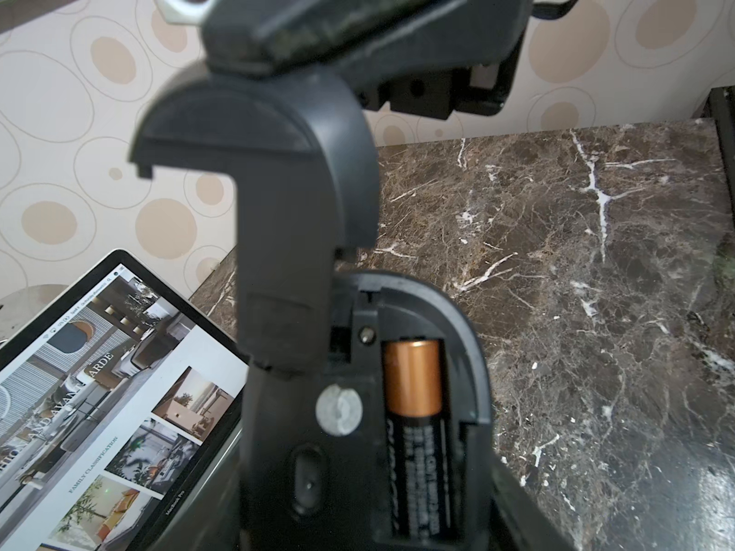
Q: how far is point <715, 211> from point <566, 466> in real life
Use a full sentence.
A: Point <715, 211> lies at a distance from point <566, 466> of about 12.0 inches.
Q: how far is point <673, 499> from point <460, 235> in real life
Use a full sentence.
A: Point <460, 235> and point <673, 499> are 11.9 inches apart.
Q: From the camera's point of view, is point <715, 211> more than 5.3 inches away?
A: yes
Q: Of point <316, 402> and point <566, 466>, which one is farther from the camera? Use a full sentence.
A: In this photo, of point <566, 466> and point <316, 402>, the more distant one is point <566, 466>.
Q: Has point <351, 486> got more than 1 inch of space between it and the camera?
A: yes
Q: Give an estimate of the distance between point <555, 179> and point <351, 486>. Use a full sentence.
A: In the real scene, point <555, 179> and point <351, 486> are separated by 19.1 inches, point to point.
Q: Which is at less depth: point <460, 235> or point <673, 499>? Use a full sentence.
A: In this photo, of point <460, 235> and point <673, 499>, the one closer to the camera is point <673, 499>.
